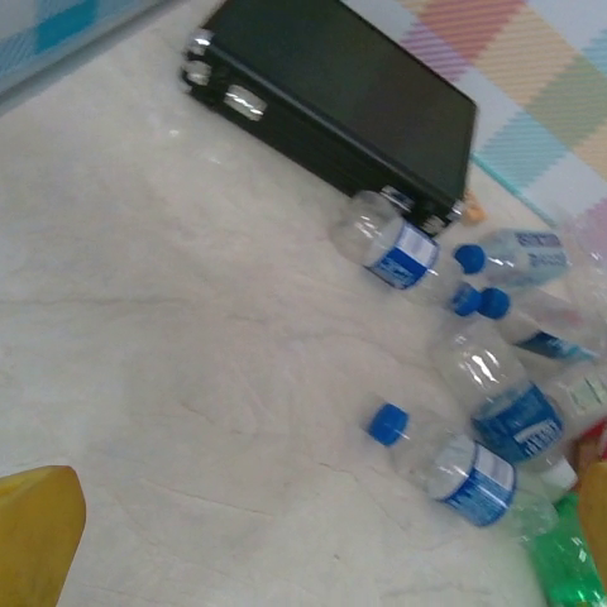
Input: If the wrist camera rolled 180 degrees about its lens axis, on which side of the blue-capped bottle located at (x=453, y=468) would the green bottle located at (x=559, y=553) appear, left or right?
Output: left
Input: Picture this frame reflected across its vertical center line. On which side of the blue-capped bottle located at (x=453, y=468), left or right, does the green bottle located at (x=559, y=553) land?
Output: left
